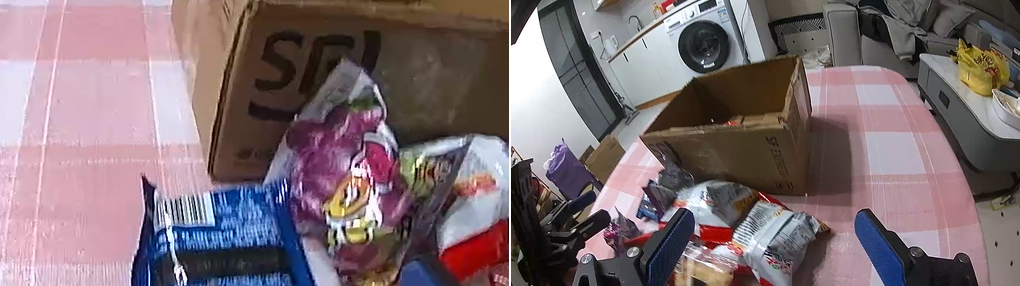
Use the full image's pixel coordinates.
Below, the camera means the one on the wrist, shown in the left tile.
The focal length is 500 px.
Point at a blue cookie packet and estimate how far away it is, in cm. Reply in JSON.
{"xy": [222, 251], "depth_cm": 20.4}
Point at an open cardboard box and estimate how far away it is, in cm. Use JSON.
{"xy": [375, 57], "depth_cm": 22.3}
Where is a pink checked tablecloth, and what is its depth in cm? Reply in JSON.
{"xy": [12, 90], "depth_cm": 30.1}
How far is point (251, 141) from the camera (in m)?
0.255
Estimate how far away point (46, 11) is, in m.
0.379
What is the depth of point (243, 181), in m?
0.271
